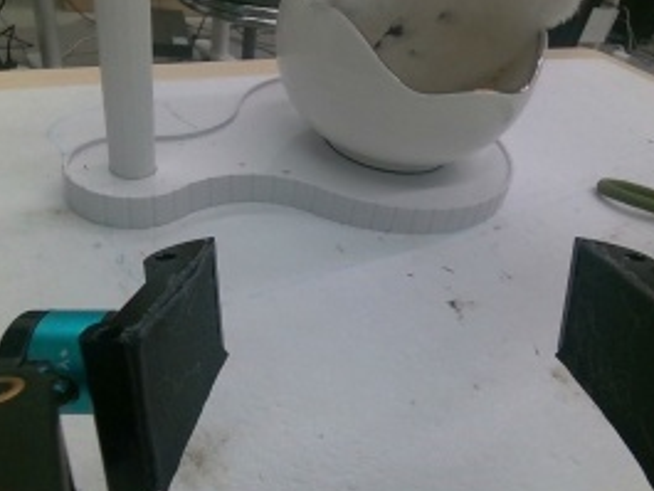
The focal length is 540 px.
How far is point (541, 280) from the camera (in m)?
0.265
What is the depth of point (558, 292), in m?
0.260
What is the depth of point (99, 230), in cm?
23.0
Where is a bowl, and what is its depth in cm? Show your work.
Pixel: (405, 129)
Edge pixels: (278, 57), (519, 113)
Size in the image = sqrt((519 - 278)^2 + (113 - 57)^2) = 247 px
True size: about 12.0 cm
Distance from the camera = focal length * true size / size in the image = 540 * 12.0 / 247 = 26.2 cm
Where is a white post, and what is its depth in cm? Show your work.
Pixel: (129, 102)
Edge pixels: (101, 77), (150, 74)
Size in the image = sqrt((150 - 101)^2 + (77 - 74)^2) = 49 px
True size: about 1.9 cm
Distance from the camera = focal length * true size / size in the image = 540 * 1.9 / 49 = 20.9 cm
